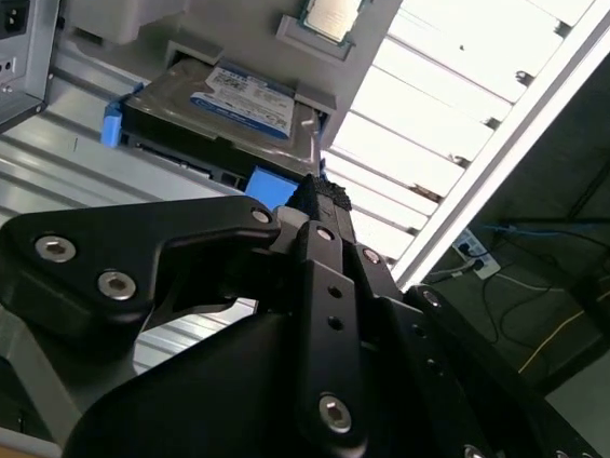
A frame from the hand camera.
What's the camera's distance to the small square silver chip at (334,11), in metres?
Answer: 0.298 metres, roughly.
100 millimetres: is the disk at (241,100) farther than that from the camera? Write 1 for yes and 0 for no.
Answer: 1
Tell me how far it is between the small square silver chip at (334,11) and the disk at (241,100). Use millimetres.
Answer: About 100 millimetres, straight-line.
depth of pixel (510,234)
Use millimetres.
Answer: 1377 millimetres or so.
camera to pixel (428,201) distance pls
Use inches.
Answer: 15.8 inches, roughly.
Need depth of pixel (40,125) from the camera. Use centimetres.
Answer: 36.6 centimetres, roughly.
